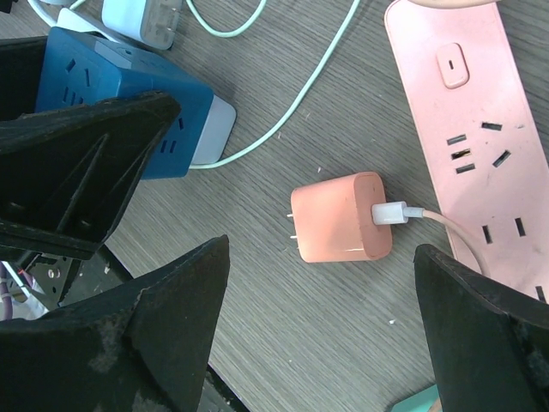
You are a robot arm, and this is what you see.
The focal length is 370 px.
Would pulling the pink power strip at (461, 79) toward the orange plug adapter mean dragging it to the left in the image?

yes

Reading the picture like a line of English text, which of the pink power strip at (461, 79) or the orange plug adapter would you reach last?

the pink power strip

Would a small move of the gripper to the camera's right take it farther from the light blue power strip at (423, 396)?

no

